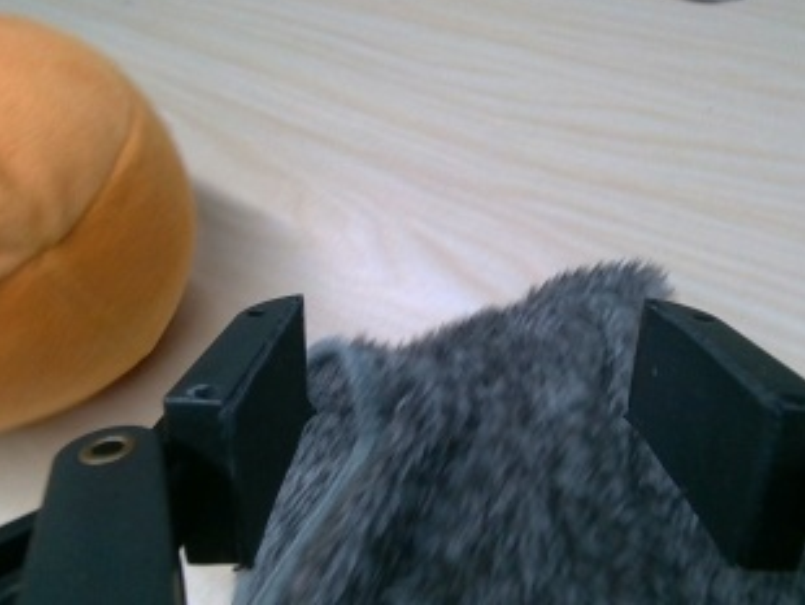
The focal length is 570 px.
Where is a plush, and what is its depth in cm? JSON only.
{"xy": [32, 201], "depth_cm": 12.4}
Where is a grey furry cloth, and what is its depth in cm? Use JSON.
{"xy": [479, 492], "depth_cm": 11.8}
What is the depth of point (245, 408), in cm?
6.7
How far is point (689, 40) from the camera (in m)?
0.289
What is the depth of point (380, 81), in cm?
28.6
